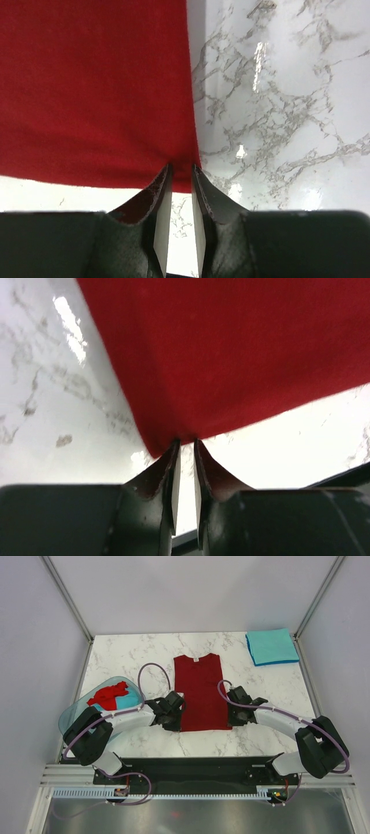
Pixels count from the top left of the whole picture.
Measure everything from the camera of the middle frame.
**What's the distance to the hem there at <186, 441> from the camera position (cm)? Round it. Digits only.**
15

